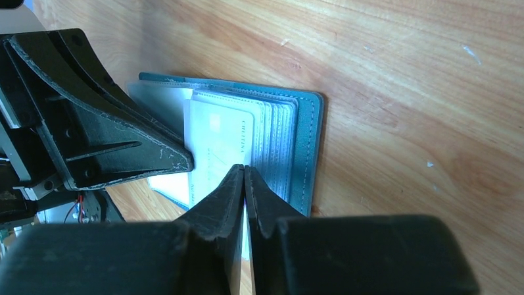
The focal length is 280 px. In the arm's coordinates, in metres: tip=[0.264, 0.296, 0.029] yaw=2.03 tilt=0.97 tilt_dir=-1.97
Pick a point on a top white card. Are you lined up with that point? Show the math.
Top white card: at (219, 136)
Going straight down, the gripper lands at: (264, 163)
Gap right in the picture ≈ -0.020 m
Gap up in the picture ≈ 0.016 m
Picture right, in the arm's axes = (cos(yaw), sin(yaw)) = (cos(2.03), sin(2.03)) = (-0.443, 0.896)
Picture up, in the arm's axes = (-sin(yaw), cos(yaw)) = (-0.896, -0.443)
Move = gap right × picture right + gap up × picture up = -0.020 × (-0.443, 0.896) + 0.016 × (-0.896, -0.443) = (-0.005, -0.025) m
Target = tip + move = (0.264, 0.296) + (-0.005, -0.025) = (0.259, 0.271) m
Length of the move = √((-0.005)² + (-0.025)²) = 0.025 m
Lined up (within 0.02 m)? 0.025 ≥ 0.02, so no
